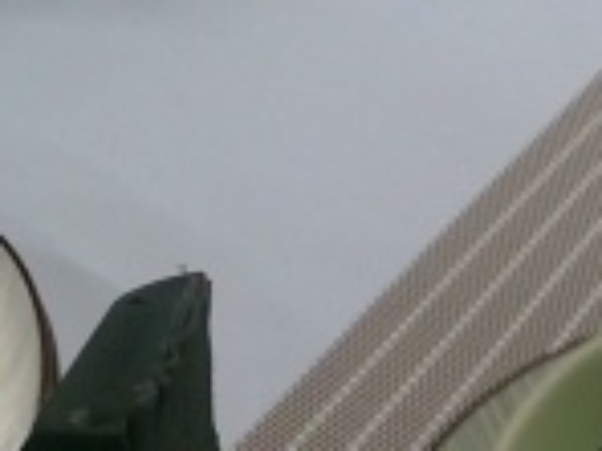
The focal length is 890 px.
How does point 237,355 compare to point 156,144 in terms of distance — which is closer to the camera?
point 237,355

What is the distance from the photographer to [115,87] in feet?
1.145

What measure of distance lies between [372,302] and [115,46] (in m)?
0.175

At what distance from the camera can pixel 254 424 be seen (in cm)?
23.1

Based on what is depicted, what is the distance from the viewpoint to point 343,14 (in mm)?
376

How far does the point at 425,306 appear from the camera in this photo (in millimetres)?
256

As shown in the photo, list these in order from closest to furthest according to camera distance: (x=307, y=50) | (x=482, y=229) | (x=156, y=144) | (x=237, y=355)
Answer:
(x=237, y=355), (x=482, y=229), (x=156, y=144), (x=307, y=50)

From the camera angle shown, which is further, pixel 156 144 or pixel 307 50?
pixel 307 50

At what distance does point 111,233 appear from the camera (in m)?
0.289

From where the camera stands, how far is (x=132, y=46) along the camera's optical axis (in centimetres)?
36.9

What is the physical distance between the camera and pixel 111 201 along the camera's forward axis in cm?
30.1

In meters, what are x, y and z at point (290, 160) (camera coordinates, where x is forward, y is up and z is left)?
(0.309, 0.022, 0.003)

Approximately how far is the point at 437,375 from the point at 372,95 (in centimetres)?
13.0

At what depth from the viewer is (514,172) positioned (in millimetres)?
294

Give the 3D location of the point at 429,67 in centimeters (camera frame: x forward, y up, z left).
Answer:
(34.2, 6.0, -4.9)

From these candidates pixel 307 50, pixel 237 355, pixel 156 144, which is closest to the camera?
pixel 237 355

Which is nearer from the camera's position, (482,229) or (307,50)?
(482,229)

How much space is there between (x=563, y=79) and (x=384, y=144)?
7.7cm

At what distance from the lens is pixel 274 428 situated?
229 millimetres

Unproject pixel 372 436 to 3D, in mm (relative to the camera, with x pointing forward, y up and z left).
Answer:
(225, -55, -19)

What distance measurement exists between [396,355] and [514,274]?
0.047 m

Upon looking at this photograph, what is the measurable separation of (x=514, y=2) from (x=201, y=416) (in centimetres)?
32.1

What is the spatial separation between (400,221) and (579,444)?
13.5 centimetres
